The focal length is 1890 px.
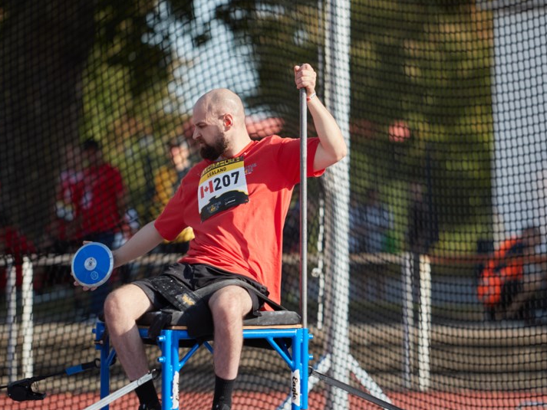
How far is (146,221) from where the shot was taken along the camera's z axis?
13824 mm

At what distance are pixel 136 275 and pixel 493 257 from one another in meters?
3.28

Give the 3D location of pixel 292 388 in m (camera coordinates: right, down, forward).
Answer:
(0.07, 0.64, 6.57)

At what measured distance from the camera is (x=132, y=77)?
1766cm

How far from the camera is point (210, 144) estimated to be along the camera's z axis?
7.36 metres

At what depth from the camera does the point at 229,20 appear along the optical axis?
12.9 m

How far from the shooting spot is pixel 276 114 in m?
12.0

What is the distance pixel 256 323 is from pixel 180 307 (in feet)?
0.90

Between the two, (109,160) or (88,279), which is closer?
(88,279)

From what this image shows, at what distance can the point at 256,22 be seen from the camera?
13.5 metres

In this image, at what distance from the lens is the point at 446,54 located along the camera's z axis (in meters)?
24.9

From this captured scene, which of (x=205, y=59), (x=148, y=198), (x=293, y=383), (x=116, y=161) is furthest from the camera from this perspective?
(x=116, y=161)

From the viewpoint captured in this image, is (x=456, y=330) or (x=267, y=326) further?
(x=456, y=330)

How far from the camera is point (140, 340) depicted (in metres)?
6.69

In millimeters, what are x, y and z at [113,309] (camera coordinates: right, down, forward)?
(-560, 365, 6603)

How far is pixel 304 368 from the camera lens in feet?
21.6

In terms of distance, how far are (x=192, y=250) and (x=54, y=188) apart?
23.5ft

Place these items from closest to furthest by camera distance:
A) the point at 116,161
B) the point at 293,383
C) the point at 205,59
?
the point at 293,383
the point at 205,59
the point at 116,161

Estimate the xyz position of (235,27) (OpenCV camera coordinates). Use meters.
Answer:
(-0.26, -1.21, 12.84)

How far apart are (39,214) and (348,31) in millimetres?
5322

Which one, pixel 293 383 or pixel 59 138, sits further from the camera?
pixel 59 138

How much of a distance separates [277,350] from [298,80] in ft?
3.21

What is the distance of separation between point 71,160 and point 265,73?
3145 millimetres
